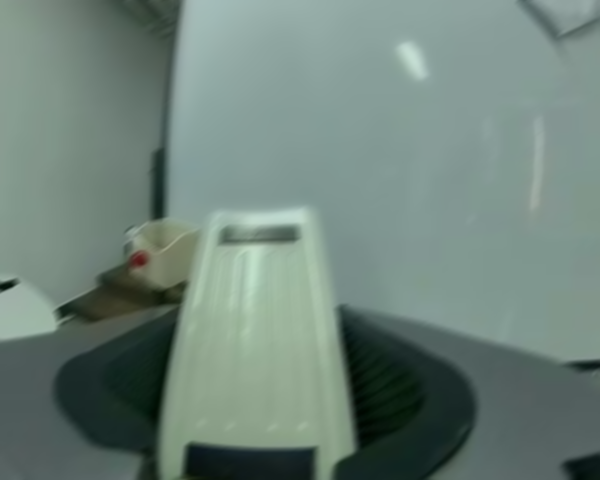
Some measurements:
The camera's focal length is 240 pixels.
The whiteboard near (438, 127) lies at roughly 12 in from the camera.
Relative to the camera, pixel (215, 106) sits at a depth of 17 in.
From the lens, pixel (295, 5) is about 13 in away.
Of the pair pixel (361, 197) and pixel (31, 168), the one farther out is pixel (31, 168).
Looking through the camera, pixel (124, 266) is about 78 in away.
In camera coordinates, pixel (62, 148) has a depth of 45 in.
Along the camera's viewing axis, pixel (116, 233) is 73 in out.
